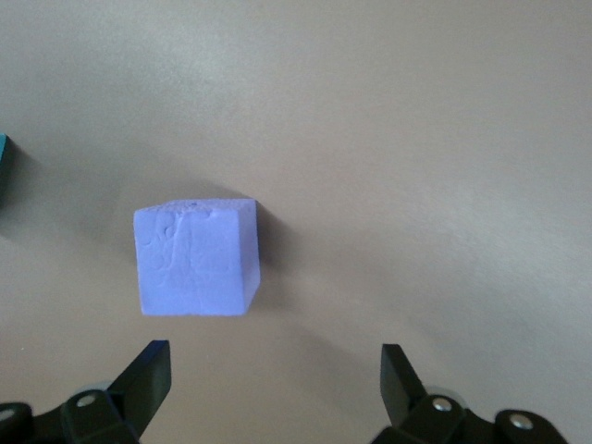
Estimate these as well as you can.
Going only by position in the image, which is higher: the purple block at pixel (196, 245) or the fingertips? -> In the image, the purple block at pixel (196, 245) appears higher than the fingertips.
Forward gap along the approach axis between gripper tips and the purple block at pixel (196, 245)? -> About 3.6 cm.
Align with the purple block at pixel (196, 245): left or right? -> The purple block at pixel (196, 245)? left.
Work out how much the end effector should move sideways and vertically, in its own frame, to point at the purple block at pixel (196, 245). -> It's 4.6 cm left and 4.9 cm up.
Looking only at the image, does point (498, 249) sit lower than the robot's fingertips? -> No.
